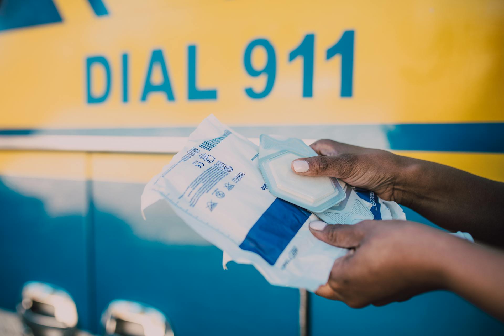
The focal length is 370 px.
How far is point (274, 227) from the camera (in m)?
0.434
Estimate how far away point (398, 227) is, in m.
0.408
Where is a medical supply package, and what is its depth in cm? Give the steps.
Position in the image: (248, 207)
Edge pixels: (171, 161), (332, 262)
Size in pixels = sqrt((332 - 171)**2 + (262 - 161)**2) = 190 px
Physical size ~ 22.0 cm
Distance = focal length * physical size / size in pixels = 370 * 22.0 / 190 = 42.8 cm
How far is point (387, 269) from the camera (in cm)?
39.6
